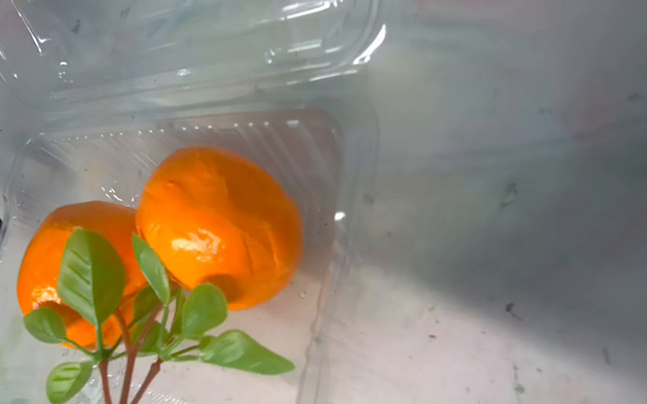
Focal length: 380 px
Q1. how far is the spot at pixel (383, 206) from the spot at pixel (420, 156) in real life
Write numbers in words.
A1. two centimetres

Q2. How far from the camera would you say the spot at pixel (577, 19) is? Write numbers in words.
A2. fifteen centimetres

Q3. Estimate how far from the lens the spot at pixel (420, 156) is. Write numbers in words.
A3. sixteen centimetres

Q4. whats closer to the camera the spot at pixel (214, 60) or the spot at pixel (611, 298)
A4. the spot at pixel (611, 298)

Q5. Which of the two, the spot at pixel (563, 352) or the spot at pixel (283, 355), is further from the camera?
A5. the spot at pixel (283, 355)

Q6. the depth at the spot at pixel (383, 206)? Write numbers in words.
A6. sixteen centimetres

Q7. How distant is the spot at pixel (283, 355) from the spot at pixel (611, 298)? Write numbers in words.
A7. twelve centimetres

